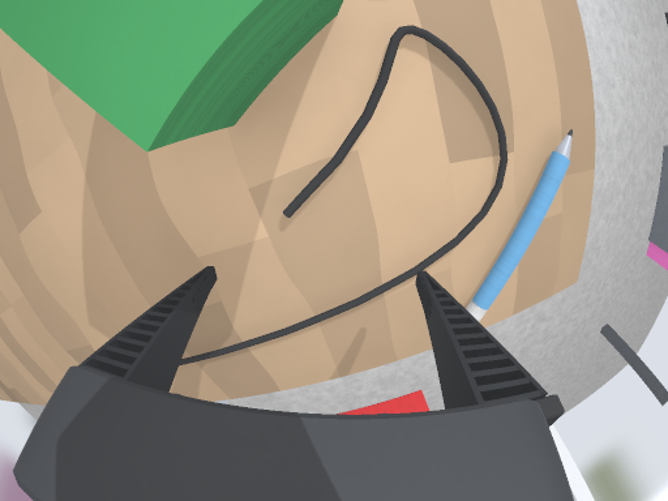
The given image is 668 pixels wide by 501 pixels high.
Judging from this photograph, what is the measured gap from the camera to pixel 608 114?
87.7 cm

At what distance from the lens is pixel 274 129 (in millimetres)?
94

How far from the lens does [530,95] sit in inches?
3.68

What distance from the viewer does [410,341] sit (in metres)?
0.15

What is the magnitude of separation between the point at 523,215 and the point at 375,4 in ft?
0.37

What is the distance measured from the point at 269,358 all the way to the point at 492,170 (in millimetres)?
146

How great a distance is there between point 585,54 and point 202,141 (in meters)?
0.19

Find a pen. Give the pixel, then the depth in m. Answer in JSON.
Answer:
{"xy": [523, 230], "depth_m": 0.116}

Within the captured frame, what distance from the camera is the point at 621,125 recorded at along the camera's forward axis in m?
0.91

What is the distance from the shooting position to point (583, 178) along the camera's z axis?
0.378 ft

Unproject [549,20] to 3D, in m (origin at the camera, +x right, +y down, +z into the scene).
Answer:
(0.102, -0.108, 0.074)

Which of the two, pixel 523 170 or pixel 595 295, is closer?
pixel 523 170

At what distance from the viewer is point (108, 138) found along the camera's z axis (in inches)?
3.29

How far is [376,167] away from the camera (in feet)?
0.34

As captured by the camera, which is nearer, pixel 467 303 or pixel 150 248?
pixel 150 248

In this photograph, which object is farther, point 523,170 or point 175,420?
point 523,170

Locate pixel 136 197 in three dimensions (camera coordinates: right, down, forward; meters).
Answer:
(-0.082, -0.022, 0.097)

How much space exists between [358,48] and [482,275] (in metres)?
0.12
